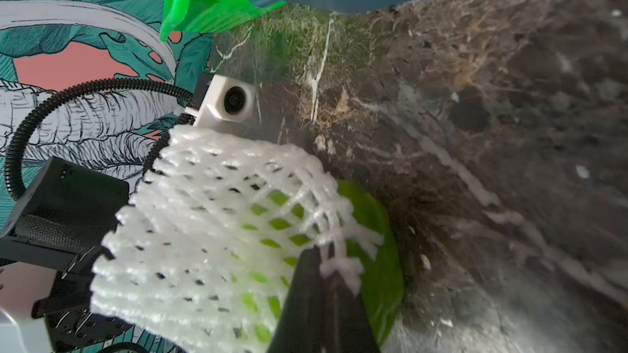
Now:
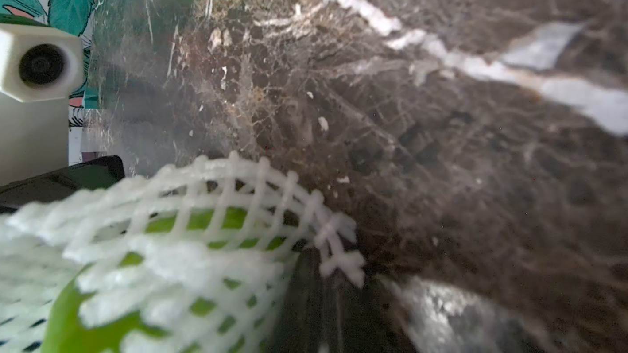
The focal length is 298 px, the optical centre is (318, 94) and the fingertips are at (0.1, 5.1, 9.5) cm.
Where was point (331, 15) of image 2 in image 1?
[431, 167]
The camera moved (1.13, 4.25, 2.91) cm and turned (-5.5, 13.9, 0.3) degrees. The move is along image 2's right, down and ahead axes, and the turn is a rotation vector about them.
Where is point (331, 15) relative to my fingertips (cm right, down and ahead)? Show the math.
Same point in image 1: (431, 167)
Lens distortion: small, but non-square pixels can throw off triangulation
Depth by eye ≈ 10.8 cm
Right of the camera ≈ 0.5 cm
Down from the camera ≈ -2.7 cm
Offset = (right, down, depth) − fingertips = (0.5, -2.7, 10.8) − (0.1, 5.1, 9.5) = (0.4, -7.8, 1.3) cm
If I closed now, would that point be between the fingertips? no
